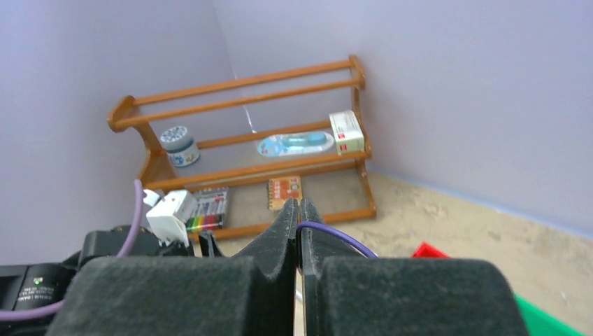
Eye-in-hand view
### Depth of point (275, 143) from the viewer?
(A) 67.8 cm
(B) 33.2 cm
(A)

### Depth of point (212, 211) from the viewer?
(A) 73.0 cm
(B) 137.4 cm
(A)

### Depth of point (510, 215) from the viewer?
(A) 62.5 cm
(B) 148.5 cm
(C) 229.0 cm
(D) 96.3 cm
(A)

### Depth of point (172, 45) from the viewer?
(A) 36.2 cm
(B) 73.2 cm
(B)

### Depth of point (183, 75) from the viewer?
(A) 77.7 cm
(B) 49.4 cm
(A)

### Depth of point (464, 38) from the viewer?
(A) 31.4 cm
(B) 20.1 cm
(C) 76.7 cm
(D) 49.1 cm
(D)

